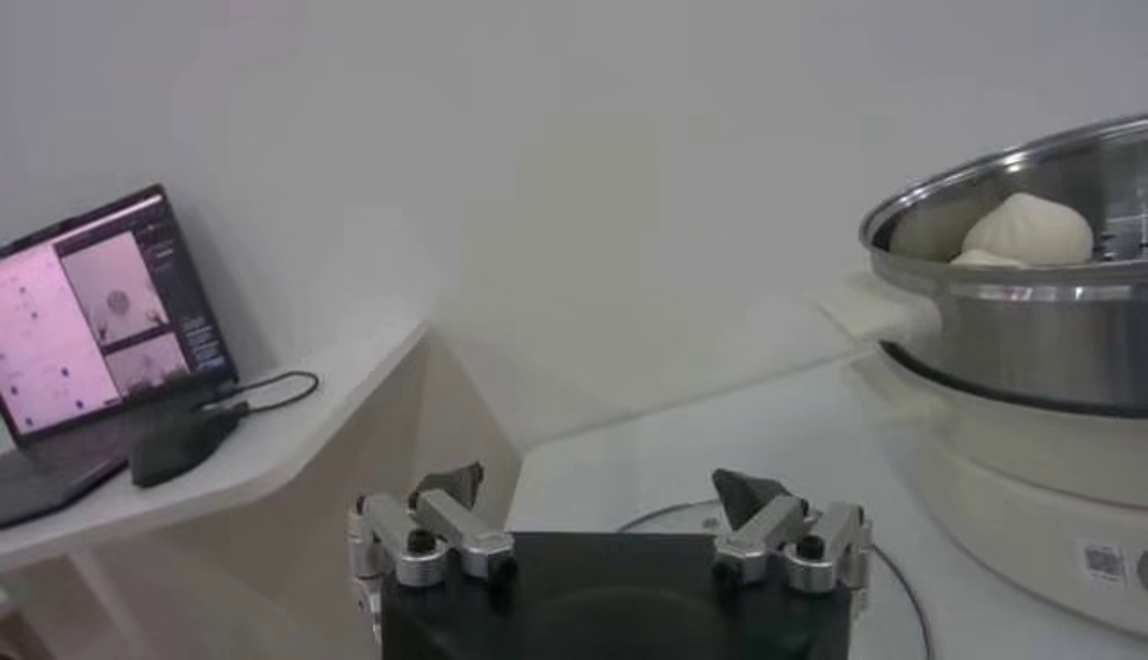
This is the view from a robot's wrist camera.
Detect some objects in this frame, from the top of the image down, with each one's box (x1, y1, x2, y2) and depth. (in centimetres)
white electric steamer pot: [823, 117, 1148, 635]; 29.1 cm
black laptop: [0, 185, 237, 525]; 74.0 cm
white steamed bun: [963, 194, 1094, 265]; 40.7 cm
white steamed bun: [951, 249, 1028, 267]; 39.2 cm

